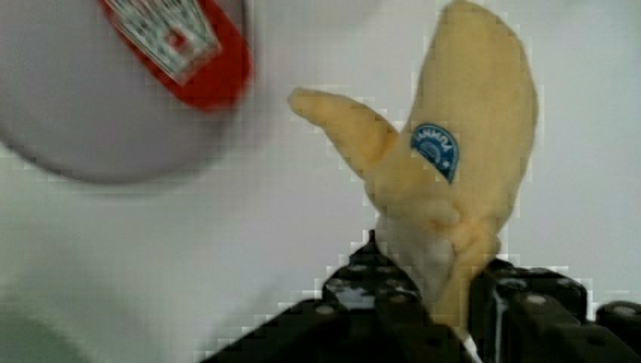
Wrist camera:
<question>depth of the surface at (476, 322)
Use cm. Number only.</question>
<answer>14.0</answer>
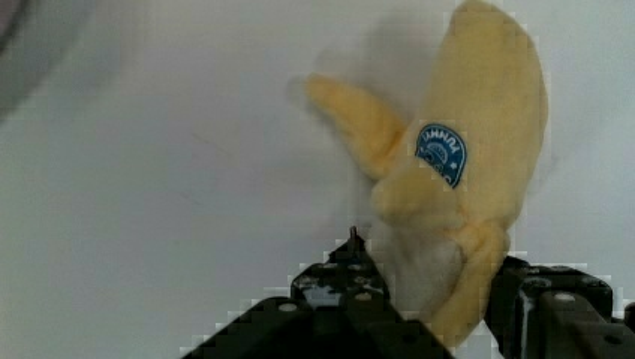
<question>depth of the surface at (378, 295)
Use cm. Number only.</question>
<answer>11.7</answer>
